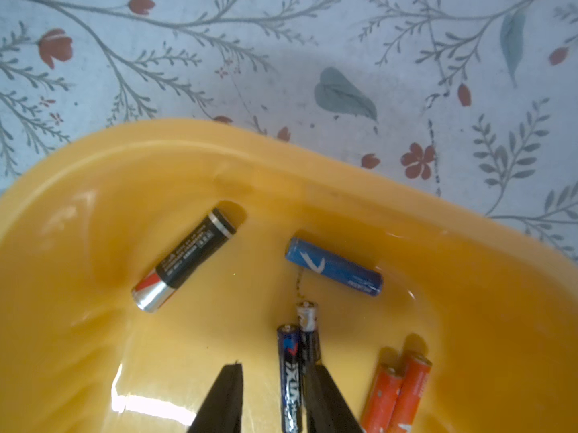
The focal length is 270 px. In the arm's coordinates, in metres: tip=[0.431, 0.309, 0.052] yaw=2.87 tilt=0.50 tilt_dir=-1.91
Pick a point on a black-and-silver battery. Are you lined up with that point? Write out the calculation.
Black-and-silver battery: pixel (183, 259)
Going straight down, the gripper lands at: (272, 347)
Offset right in the picture ~ -0.038 m
Offset up in the picture ~ 0.039 m
Picture right, in the arm's axes = (cos(yaw), sin(yaw)) = (cos(2.87), sin(2.87)) = (-0.963, 0.268)
Picture up, in the arm's axes = (-sin(yaw), cos(yaw)) = (-0.268, -0.963)
Move = offset right * picture right + offset up * picture up = -0.038 * (-0.963, 0.268) + 0.039 * (-0.268, -0.963) = (0.026, -0.048) m
New position = tip + move = (0.431, 0.309) + (0.026, -0.048) = (0.457, 0.261) m
Length of the move = sqrt(0.026**2 + (-0.048)**2) = 0.055 m
Lined up (within 0.02 m)? 0.055 >= 0.02, so no
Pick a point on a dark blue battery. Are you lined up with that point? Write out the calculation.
Dark blue battery: pixel (290, 380)
Going straight down, the gripper lands at: (272, 347)
Offset right in the picture ~ 0.008 m
Offset up in the picture ~ -0.009 m
Picture right, in the arm's axes = (cos(yaw), sin(yaw)) = (cos(2.87), sin(2.87)) = (-0.963, 0.268)
Picture up, in the arm's axes = (-sin(yaw), cos(yaw)) = (-0.268, -0.963)
Move = offset right * picture right + offset up * picture up = 0.008 * (-0.963, 0.268) + (-0.009) * (-0.268, -0.963) = (-0.005, 0.011) m
New position = tip + move = (0.431, 0.309) + (-0.005, 0.011) = (0.426, 0.320) m
Length of the move = sqrt((-0.005)**2 + 0.011**2) = 0.012 m
Lined up (within 0.02 m)? 0.012 < 0.02, so yes
